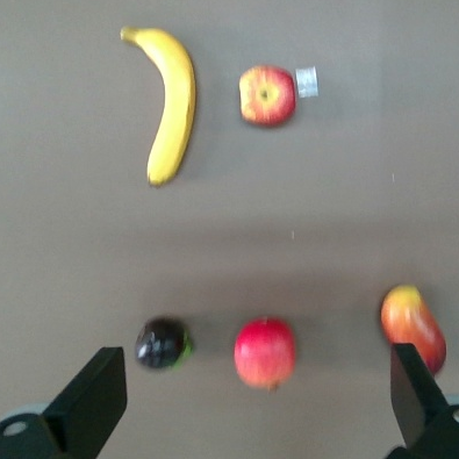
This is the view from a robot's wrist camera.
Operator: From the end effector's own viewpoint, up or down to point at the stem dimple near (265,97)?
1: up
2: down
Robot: 1
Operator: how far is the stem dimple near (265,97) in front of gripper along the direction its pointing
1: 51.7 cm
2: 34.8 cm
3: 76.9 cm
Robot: 2
